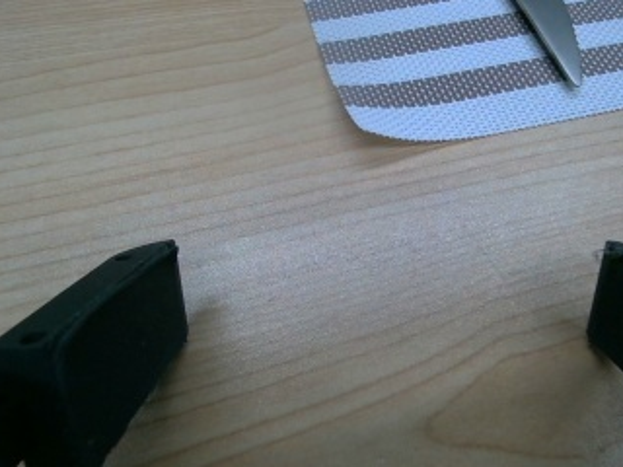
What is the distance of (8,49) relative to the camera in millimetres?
143

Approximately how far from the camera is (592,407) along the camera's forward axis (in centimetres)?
8.6

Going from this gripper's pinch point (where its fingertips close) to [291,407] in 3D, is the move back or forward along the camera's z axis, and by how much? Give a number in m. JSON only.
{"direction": "back", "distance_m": 0.022}

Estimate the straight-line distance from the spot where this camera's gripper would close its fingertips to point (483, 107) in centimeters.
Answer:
5.5

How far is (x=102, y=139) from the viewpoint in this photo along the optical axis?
0.124m

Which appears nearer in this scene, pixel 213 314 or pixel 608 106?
pixel 213 314

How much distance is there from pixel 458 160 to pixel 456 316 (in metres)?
0.044

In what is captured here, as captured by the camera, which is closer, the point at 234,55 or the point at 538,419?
the point at 538,419

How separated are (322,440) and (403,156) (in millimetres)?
75

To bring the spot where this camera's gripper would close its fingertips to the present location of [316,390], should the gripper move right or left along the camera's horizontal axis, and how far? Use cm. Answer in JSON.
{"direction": "left", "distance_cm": 1.8}

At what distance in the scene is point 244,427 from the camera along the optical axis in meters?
0.089

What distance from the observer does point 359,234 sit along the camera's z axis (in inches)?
4.20

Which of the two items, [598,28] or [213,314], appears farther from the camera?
[598,28]

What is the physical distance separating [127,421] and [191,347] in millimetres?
27

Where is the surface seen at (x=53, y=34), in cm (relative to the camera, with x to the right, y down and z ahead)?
(-8.5, -6.6, 14.6)

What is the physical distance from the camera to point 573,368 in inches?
3.52

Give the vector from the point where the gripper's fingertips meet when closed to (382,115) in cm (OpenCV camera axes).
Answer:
(0.1, -3.9, 0.5)

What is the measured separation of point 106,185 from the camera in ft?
0.384

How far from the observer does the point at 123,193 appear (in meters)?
0.115

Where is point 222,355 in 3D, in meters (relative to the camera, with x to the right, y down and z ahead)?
(-0.020, 0.027, 0.095)

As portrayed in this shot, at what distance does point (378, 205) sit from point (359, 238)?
0.011m

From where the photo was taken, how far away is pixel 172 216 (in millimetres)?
112

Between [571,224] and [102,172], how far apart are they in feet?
0.414

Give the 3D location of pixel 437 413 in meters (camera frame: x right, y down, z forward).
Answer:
(0.027, 0.038, 0.087)

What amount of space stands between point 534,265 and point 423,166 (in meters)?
0.039
